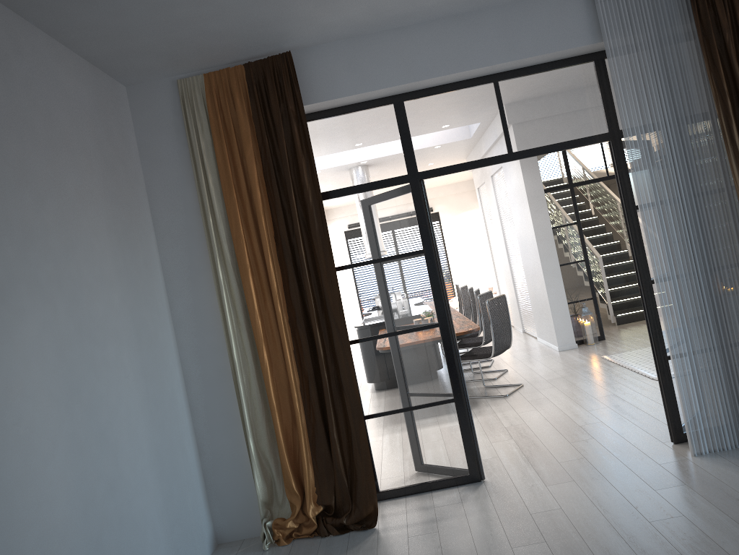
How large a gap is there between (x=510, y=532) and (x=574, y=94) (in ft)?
9.27

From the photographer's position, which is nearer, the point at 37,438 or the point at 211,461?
the point at 37,438

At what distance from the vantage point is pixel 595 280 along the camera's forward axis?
1011 centimetres

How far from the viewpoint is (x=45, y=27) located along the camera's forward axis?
3.21 m

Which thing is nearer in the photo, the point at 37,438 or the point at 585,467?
the point at 37,438

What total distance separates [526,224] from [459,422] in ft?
16.5

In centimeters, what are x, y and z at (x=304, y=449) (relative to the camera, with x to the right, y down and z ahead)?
(-41, 118, 401)

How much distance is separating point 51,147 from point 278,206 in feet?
4.60

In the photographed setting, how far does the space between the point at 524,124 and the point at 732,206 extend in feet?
4.62

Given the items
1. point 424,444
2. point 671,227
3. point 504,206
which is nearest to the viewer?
point 671,227

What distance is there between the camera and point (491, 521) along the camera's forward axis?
3.70 m

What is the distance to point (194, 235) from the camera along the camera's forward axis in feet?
13.8

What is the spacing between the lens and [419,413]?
4.38 meters

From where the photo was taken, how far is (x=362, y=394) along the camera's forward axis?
439 cm

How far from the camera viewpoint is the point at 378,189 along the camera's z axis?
4.40m

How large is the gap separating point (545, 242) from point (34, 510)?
7175 millimetres

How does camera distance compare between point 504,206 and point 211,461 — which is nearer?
point 211,461

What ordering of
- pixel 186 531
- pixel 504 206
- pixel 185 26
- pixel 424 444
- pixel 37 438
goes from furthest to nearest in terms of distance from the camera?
pixel 504 206
pixel 424 444
pixel 186 531
pixel 185 26
pixel 37 438

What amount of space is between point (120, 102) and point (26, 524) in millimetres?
2667

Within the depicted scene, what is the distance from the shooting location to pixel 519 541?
133 inches

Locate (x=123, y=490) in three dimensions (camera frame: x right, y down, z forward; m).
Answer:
(-1.19, 1.11, 3.10)

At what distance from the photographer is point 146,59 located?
3.87m

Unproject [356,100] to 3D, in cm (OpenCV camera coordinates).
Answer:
(-9, -108, 434)
